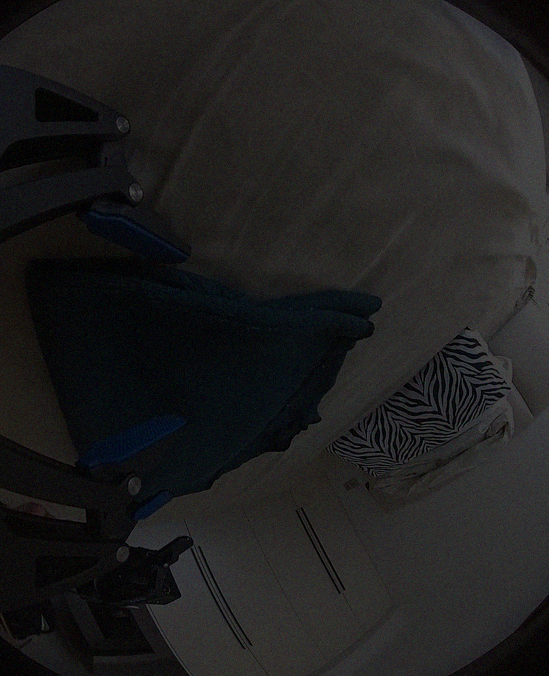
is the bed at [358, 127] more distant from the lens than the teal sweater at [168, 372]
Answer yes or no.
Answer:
No.
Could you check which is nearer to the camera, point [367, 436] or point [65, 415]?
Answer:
Point [65, 415].
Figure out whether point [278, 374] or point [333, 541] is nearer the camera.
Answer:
Point [278, 374].
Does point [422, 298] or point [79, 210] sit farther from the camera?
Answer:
Point [422, 298].
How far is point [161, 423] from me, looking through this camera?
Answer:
About 10.3 centimeters.
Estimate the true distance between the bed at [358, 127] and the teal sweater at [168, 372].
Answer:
About 17.4 centimeters.
